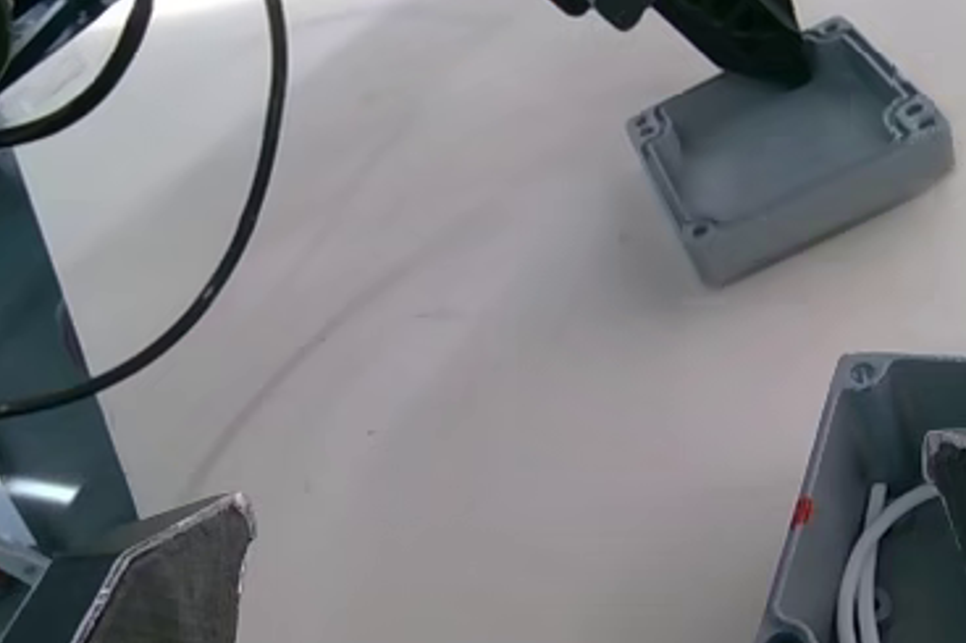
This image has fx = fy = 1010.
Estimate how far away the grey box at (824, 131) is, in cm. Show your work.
True size ≈ 7.6 cm
Opposite edges: (667, 209), (914, 87)
Size in the image = √((914 - 667)² + (209 - 87)²) = 275 px
Distance from the camera = focal length × true size / size in the image = 1010 × 7.6 / 275 = 27.9 cm
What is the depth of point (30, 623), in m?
0.07
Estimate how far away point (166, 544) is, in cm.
8.3
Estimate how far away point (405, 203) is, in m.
0.40
